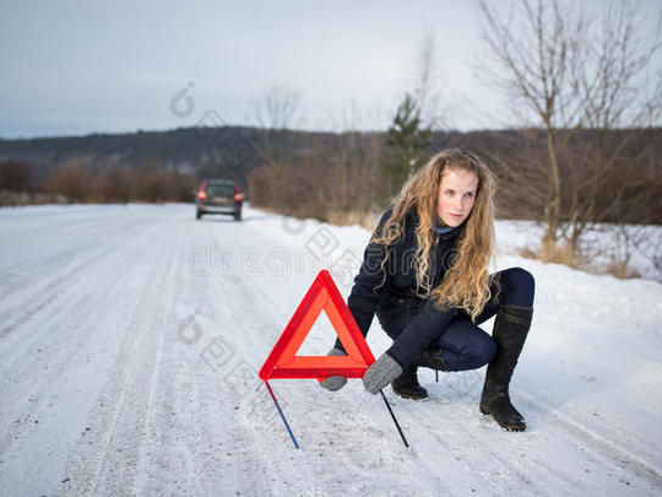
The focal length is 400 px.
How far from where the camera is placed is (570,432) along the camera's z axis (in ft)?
6.56

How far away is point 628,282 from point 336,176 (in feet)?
33.0

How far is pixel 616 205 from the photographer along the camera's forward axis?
716cm

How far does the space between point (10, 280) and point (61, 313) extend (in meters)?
1.74

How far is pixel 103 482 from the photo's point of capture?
1.51 metres

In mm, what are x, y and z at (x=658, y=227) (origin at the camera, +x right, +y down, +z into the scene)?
(5695, -363, 6940)

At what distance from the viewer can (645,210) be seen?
7.06 meters

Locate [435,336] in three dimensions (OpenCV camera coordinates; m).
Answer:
(0.51, 0.43, 1.94)

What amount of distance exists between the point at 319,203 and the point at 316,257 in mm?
8845

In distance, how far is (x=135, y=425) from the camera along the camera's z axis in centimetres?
191

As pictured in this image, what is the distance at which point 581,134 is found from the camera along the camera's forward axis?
22.8ft

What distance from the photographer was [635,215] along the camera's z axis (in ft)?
23.4

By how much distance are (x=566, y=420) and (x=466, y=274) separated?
0.96 m

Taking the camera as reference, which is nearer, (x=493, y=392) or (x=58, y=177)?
(x=493, y=392)

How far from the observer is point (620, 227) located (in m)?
7.24

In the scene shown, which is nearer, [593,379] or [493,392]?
[493,392]

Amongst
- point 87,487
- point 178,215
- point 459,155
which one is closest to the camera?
point 87,487

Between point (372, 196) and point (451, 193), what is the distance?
37.3ft

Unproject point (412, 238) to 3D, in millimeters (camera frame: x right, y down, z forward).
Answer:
(438, -53, 2152)

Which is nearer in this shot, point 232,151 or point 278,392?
point 278,392

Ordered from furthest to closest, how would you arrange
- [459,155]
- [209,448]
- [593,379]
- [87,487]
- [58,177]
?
[58,177]
[593,379]
[459,155]
[209,448]
[87,487]

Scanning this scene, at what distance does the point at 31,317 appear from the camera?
3.42 meters

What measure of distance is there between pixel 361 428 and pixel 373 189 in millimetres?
11733
